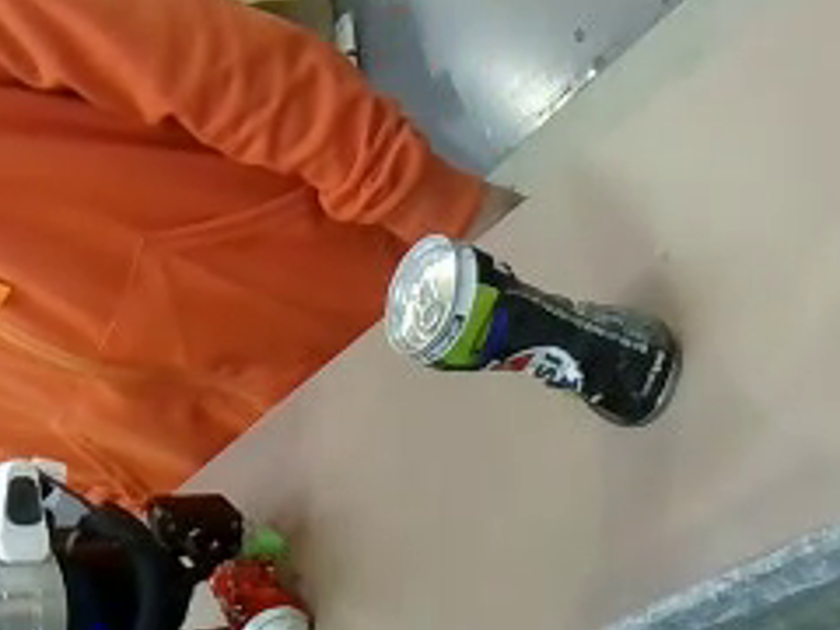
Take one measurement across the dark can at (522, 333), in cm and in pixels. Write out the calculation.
Real span ≈ 14.3 cm
Edges: (390, 284), (675, 391)
Span in pixels = √((675 − 390)² + (391 − 284)²) = 304 px
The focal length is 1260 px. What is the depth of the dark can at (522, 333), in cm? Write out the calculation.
Depth = focal length × real span / span in pixels = 1260 × 14.3 / 304 = 59.3 cm
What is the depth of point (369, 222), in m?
0.97
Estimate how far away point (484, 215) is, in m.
1.01
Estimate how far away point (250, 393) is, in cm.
103.5
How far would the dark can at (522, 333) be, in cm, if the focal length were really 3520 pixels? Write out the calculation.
Depth = focal length × real span / span in pixels = 3520 × 14.3 / 304 = 165.6 cm
